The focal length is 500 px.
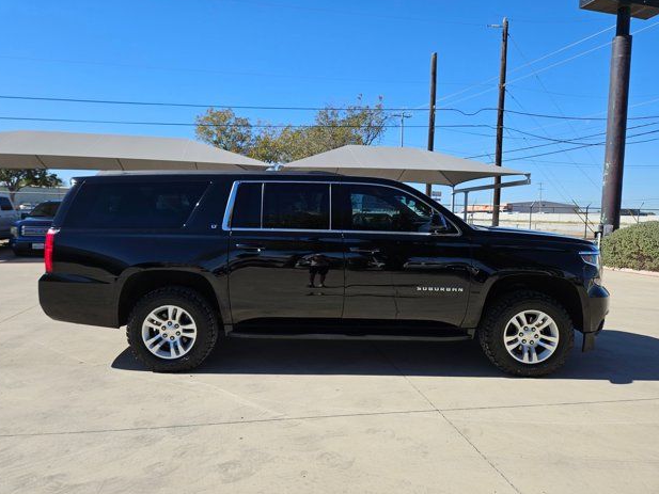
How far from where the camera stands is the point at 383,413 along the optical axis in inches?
153

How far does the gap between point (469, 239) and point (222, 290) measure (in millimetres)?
2348

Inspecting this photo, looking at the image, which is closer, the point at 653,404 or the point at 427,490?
the point at 427,490

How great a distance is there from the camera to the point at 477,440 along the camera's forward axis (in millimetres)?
3502

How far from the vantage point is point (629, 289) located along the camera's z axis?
10.5 meters

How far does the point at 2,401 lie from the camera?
3.96m

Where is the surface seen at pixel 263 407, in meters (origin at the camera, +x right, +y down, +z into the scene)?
(-0.53, 1.28, 3.97)

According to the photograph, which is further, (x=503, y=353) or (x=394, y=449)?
(x=503, y=353)

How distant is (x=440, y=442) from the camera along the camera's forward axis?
345 centimetres

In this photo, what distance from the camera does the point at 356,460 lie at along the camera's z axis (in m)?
3.17

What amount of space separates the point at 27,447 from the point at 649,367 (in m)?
5.69

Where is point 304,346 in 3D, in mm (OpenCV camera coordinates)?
(-284, 1145, 5734)

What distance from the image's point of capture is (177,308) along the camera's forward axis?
4.62 m

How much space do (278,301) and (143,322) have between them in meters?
1.27

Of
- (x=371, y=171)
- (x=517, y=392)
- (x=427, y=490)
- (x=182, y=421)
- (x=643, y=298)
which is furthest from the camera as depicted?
(x=371, y=171)

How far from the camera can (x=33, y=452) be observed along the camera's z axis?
3167mm

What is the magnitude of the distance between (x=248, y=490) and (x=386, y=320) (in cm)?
226

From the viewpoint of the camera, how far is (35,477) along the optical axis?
9.48 feet

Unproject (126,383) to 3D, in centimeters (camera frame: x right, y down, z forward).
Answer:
(-181, 122, 443)

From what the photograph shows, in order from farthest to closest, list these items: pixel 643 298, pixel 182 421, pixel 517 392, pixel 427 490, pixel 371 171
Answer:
pixel 371 171 → pixel 643 298 → pixel 517 392 → pixel 182 421 → pixel 427 490

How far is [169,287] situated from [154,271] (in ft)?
0.67

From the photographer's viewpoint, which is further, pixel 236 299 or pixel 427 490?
pixel 236 299

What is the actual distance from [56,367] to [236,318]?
1854 mm
